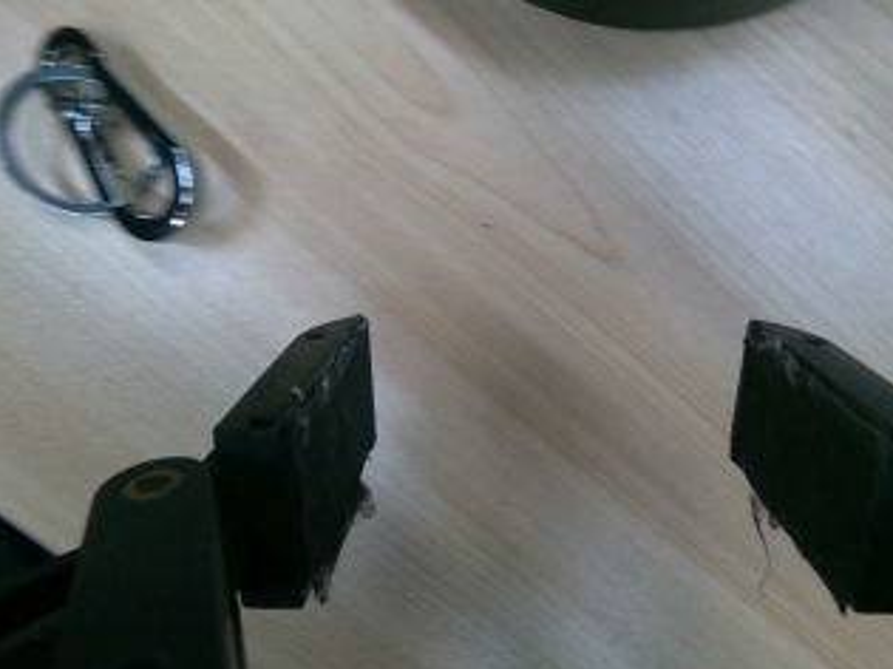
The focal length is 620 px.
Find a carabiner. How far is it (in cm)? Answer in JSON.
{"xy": [72, 58], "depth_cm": 12.3}
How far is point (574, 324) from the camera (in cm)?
14.2
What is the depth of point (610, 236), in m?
0.140
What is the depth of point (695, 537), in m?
0.149
